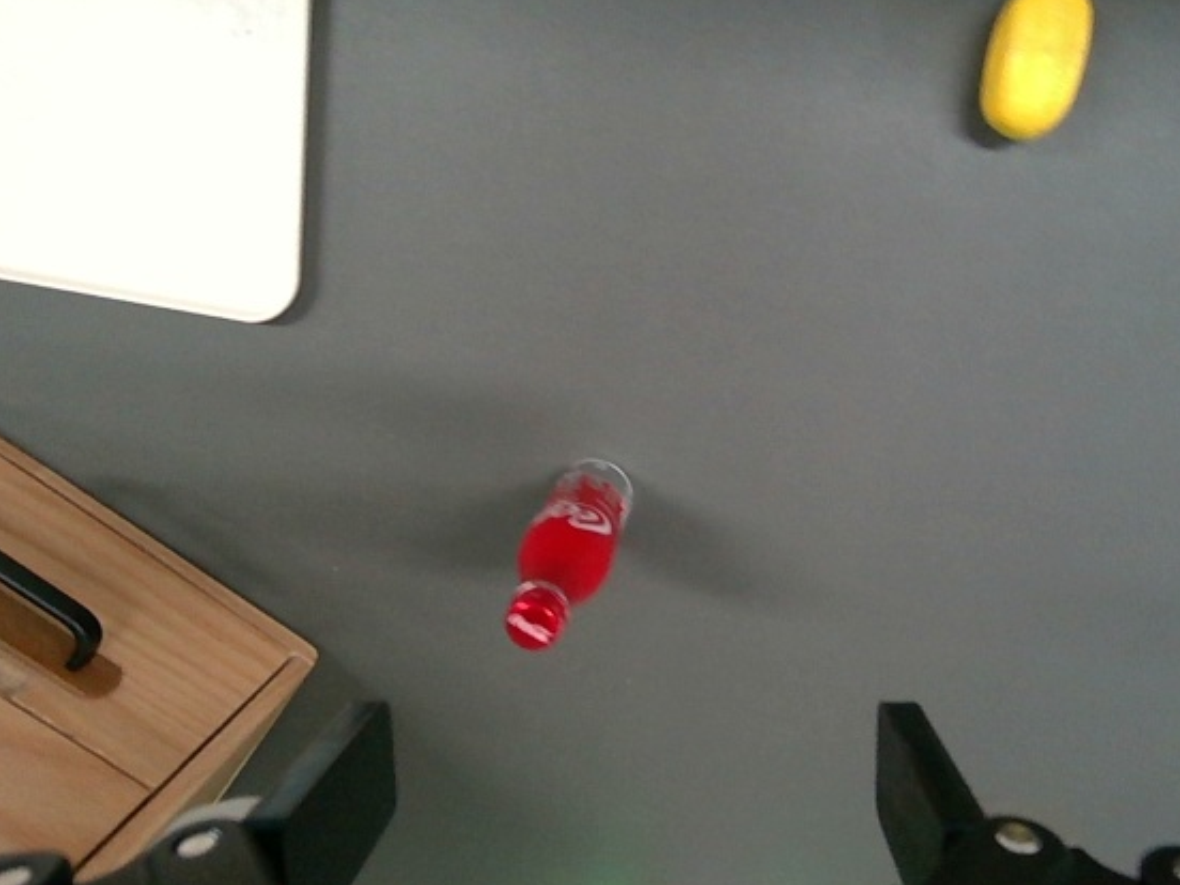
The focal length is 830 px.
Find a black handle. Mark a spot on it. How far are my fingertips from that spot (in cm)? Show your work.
Where the fingertips would meet: pixel (625, 720), depth ≈ 15.5 cm
Black handle: pixel (80, 623), depth ≈ 47.1 cm
Ahead = object depth - fingertip depth = 47.1 - 15.5 = 31.6 cm
Right of the fingertips ≈ -33.5 cm
Down from the fingertips ≈ 5.4 cm
Straight-line distance = √(ahead² + right² + down²) = √(31.6² + (-33.5)² + 5.4²) = 46.4 cm
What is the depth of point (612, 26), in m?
0.49
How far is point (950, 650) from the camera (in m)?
0.60
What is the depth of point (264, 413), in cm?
57.1
